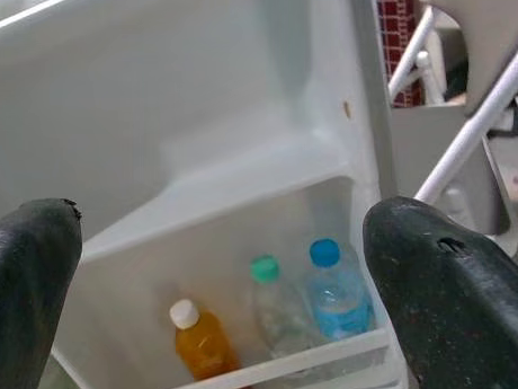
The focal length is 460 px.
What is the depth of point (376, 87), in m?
0.34
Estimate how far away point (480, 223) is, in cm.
57.5
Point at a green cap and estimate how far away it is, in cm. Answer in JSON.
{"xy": [265, 267], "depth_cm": 51.3}
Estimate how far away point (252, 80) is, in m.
0.39
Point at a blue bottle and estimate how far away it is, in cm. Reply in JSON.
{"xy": [337, 292], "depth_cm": 51.2}
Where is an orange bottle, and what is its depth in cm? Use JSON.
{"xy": [205, 350], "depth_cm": 55.0}
